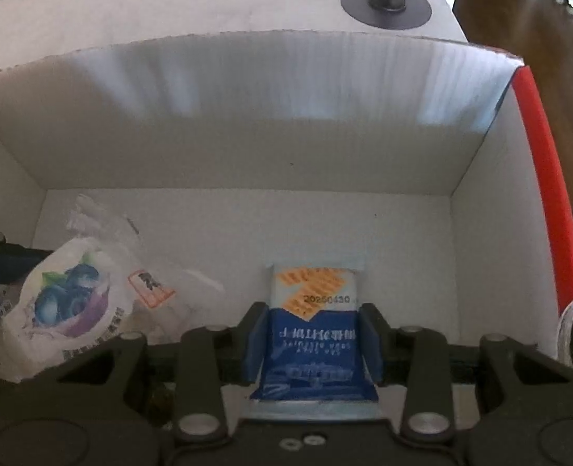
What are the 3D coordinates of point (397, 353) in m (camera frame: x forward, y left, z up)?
(0.097, -0.029, -0.032)

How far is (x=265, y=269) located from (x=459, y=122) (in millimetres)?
122

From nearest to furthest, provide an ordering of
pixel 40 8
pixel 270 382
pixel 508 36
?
pixel 270 382 < pixel 40 8 < pixel 508 36

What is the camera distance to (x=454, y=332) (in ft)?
0.603

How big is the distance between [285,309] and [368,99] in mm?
91

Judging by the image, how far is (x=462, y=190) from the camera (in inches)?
7.53

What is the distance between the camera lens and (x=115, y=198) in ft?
0.754

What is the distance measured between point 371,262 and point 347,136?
6.9cm

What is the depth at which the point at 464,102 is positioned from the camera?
0.471 feet

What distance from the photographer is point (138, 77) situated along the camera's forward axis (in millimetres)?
150

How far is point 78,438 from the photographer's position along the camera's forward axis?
0.049 meters

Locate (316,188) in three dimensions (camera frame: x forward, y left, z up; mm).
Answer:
(218, -17, 25)

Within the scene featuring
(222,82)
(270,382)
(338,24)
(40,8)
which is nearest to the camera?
(270,382)

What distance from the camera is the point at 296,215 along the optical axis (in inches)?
8.53

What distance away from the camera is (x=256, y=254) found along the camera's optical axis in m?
0.210

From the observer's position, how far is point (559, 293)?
0.302 ft

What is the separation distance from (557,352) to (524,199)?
5.6 centimetres

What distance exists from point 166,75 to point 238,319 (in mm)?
122

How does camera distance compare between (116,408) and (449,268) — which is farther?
(449,268)

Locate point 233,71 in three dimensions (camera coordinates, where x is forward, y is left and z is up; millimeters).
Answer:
(146, 22, 64)

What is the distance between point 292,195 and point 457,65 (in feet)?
0.394

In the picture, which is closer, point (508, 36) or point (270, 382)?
point (270, 382)

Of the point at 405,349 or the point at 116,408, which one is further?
the point at 405,349
